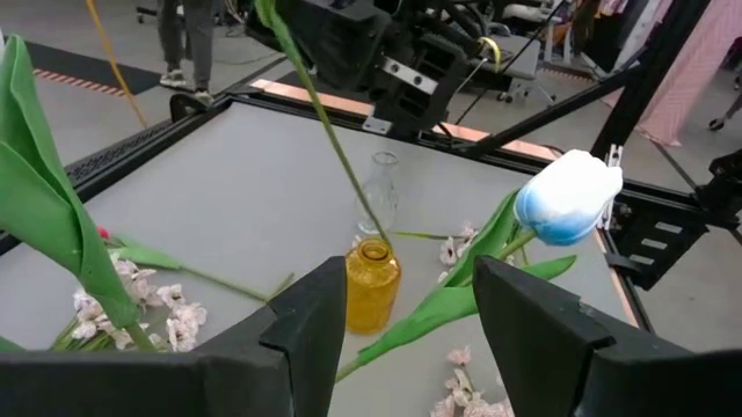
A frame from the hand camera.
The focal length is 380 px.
> How wide must the gripper open to fit around the white tulip (centimeters)? Round it. Number only.
3
> Say which is more distant from the camera: the big green leaf or the white tulip.
white tulip
> how far the big green leaf at pixel (48, 220) from the white tulip at pixel (569, 198)
(Unit: centimeters) Round it. Number only.
19
